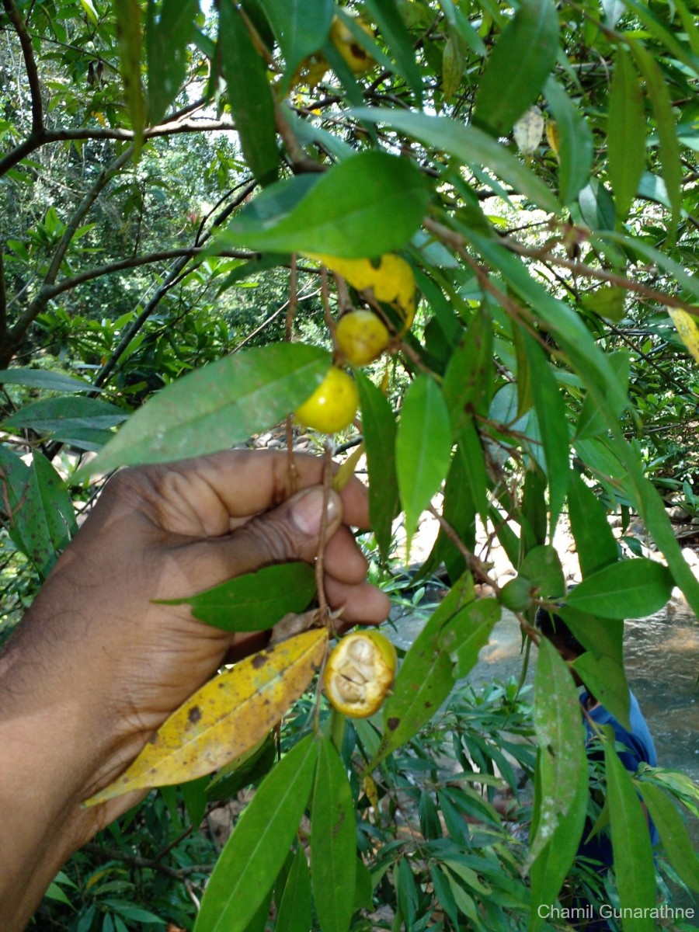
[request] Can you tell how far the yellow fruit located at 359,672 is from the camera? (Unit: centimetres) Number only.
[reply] 49.4
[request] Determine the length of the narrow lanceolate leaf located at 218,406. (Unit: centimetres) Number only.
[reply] 9.5
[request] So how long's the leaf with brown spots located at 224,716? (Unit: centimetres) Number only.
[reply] 12.7
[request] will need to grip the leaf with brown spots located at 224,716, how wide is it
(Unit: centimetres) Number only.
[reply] 3.3
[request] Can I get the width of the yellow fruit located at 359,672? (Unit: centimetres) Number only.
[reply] 3.0
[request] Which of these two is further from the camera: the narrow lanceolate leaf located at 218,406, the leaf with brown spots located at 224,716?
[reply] leaf with brown spots
